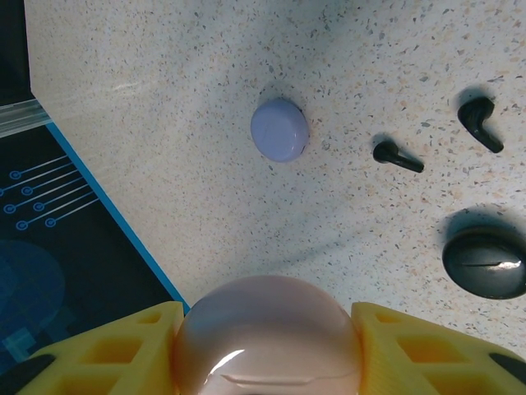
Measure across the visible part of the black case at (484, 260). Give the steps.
True size ≈ 4.6 cm
Endpoints: (484, 225), (484, 297)
Apparent size = 297 - 225 = 72 px
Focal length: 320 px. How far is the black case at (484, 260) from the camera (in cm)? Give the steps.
Depth = focal length × true size / apparent size = 320 × 4.6 / 72 = 20.4 cm
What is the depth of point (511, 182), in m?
0.18
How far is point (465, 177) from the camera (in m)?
0.19
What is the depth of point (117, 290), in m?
0.61
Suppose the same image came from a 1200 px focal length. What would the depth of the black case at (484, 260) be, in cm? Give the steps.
Depth = focal length × true size / apparent size = 1200 × 4.6 / 72 = 76.7 cm
